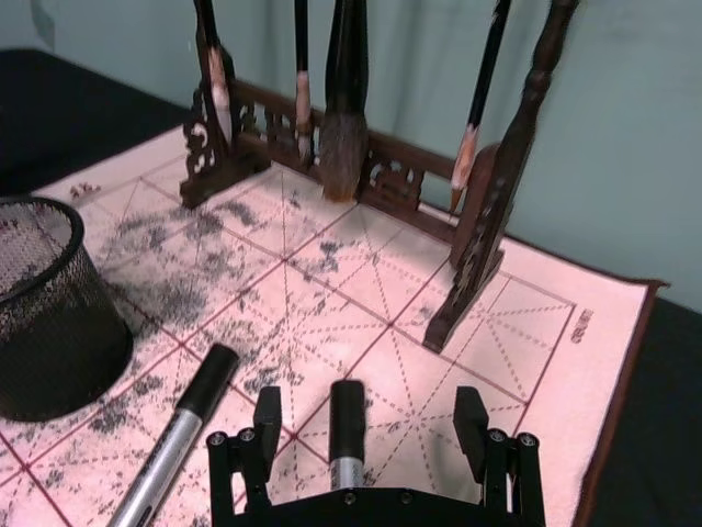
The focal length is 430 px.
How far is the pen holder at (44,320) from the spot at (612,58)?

around 36.2 cm

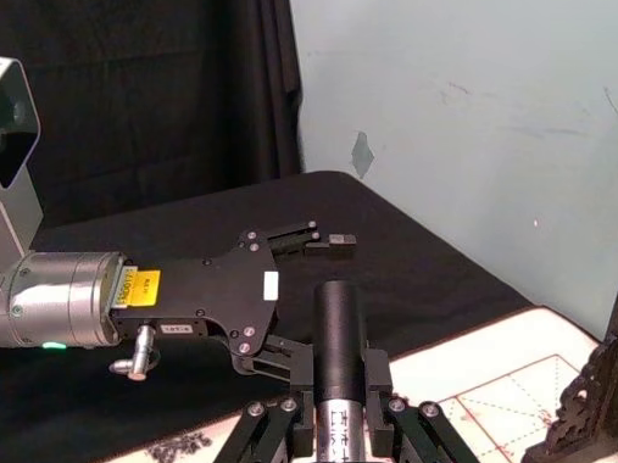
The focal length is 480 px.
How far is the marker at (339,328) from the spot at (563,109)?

around 32.6 cm

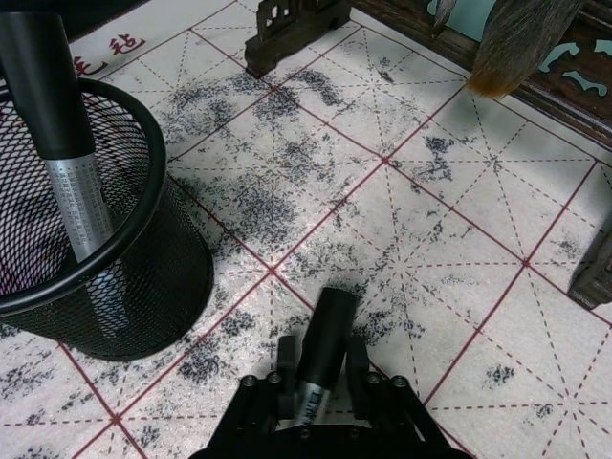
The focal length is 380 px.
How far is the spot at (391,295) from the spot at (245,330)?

around 7.8 cm

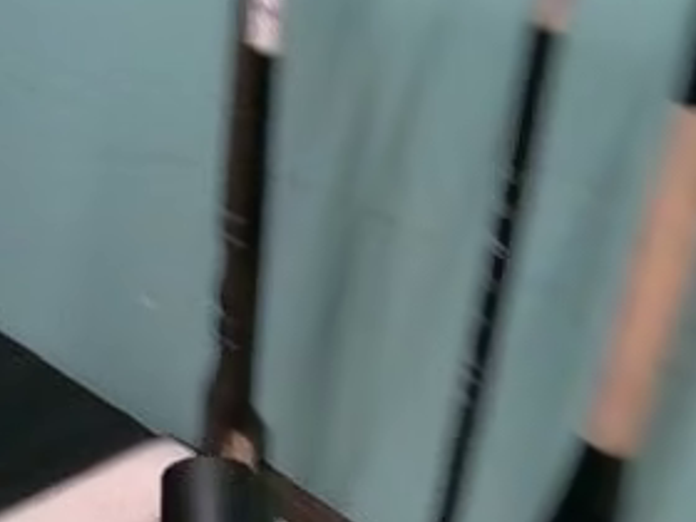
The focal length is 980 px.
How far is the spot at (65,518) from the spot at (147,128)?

around 21.0 cm

